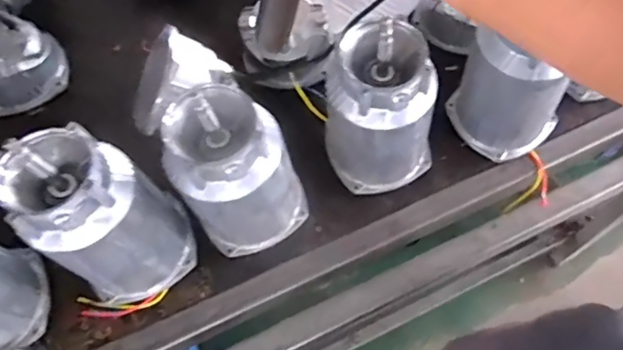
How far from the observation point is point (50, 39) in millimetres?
826

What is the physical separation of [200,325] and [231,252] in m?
0.10

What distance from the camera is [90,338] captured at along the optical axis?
26.11 inches

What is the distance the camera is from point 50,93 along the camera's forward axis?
81.6cm

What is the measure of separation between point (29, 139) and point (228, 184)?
0.18 m

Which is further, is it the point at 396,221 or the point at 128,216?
the point at 396,221

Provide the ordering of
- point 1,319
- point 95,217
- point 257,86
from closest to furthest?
1. point 95,217
2. point 1,319
3. point 257,86

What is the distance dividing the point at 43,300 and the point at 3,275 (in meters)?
0.07

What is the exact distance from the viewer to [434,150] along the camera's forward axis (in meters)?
0.71

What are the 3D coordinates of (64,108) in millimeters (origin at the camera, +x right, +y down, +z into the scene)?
(-358, -98, 827)

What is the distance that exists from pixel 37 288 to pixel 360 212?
0.40 meters

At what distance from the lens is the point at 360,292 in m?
0.68

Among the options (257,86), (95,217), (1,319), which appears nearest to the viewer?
(95,217)

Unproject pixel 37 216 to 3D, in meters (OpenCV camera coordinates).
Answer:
(-0.241, 0.037, 0.503)

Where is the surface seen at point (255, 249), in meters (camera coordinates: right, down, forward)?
(-0.068, 0.096, 0.688)

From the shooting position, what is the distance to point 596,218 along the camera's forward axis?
4.067 ft

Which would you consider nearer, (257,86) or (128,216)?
(128,216)

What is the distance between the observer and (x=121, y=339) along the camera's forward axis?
2.128 ft

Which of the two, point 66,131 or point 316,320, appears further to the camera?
point 316,320

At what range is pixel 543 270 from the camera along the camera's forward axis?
1.37 metres

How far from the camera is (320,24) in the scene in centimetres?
73.7

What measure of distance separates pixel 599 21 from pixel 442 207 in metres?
0.42

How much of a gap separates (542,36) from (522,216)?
40.4 cm
